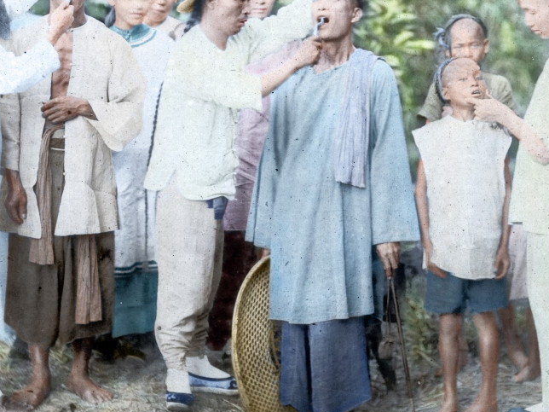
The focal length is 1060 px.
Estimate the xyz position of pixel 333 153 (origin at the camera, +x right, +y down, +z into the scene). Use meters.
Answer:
(0.27, -0.24, 4.88)

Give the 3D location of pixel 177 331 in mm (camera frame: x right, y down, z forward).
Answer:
(-458, 593, 5027)

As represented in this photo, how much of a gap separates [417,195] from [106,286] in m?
1.53

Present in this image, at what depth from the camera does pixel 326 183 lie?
489 centimetres

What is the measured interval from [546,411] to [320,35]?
205cm

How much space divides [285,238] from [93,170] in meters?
0.96

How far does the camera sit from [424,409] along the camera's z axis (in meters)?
5.10

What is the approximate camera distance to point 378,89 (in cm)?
491

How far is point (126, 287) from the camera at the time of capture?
510 cm

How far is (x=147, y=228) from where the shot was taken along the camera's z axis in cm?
512

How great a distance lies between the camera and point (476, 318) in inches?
198

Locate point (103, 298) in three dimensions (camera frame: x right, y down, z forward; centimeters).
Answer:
(-81, 44, 504)

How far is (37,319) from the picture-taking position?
16.4 ft

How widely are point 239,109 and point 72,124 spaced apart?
31.2 inches

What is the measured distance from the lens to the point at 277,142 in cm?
497

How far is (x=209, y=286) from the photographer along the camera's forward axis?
5038 mm

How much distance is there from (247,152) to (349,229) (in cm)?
62

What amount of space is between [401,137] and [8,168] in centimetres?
184
